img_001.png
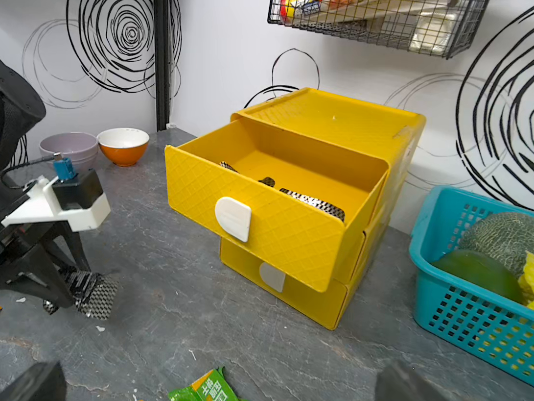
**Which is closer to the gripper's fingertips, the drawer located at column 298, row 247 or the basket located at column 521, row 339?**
The drawer.

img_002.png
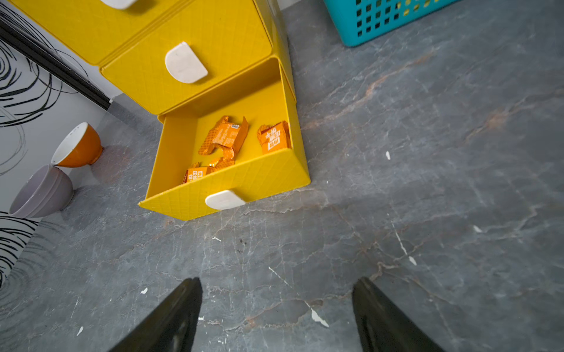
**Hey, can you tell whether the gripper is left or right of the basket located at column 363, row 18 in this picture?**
Left.

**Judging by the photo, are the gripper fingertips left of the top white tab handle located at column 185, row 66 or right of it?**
Right.

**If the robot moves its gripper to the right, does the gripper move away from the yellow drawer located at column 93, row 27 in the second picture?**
Yes.

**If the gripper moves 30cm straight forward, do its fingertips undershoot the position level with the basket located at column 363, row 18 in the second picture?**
No.

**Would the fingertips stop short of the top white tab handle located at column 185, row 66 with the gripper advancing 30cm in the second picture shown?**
No.

